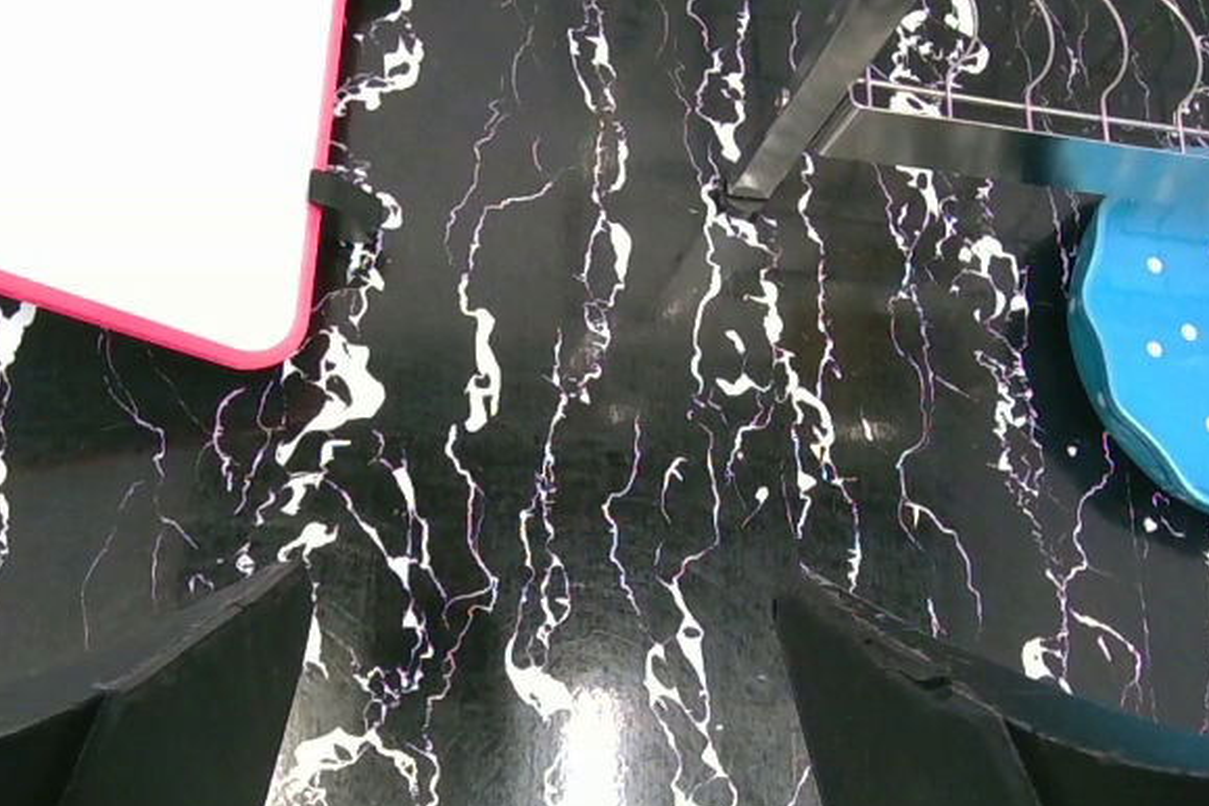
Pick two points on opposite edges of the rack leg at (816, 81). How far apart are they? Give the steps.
Actual span ~ 2.0 cm
Edges: (798, 68), (842, 100)
Apparent span = sqrt((842 - 798)**2 + (100 - 68)**2) = 54 px
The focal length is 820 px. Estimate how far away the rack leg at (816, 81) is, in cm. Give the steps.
Distance = focal length * actual span / apparent span = 820 * 2.0 / 54 = 30.4 cm
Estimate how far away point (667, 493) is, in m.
0.332
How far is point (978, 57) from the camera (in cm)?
41.1
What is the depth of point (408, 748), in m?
0.294
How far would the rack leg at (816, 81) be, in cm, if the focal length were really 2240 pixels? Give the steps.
Distance = focal length * actual span / apparent span = 2240 * 2.0 / 54 = 83.0 cm
